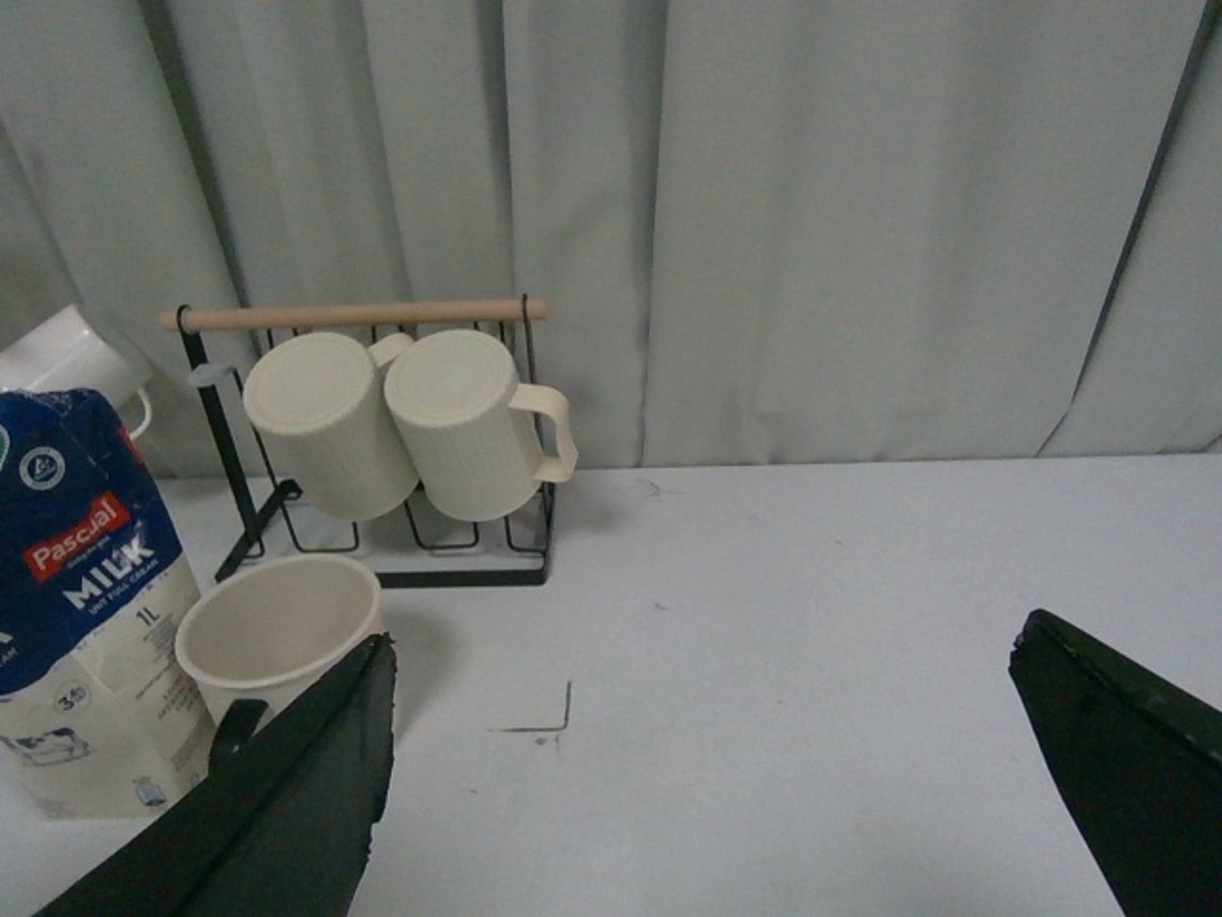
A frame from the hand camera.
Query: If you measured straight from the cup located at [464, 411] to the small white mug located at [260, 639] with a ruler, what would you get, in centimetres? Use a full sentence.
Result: The distance from the cup located at [464, 411] to the small white mug located at [260, 639] is 16.4 cm.
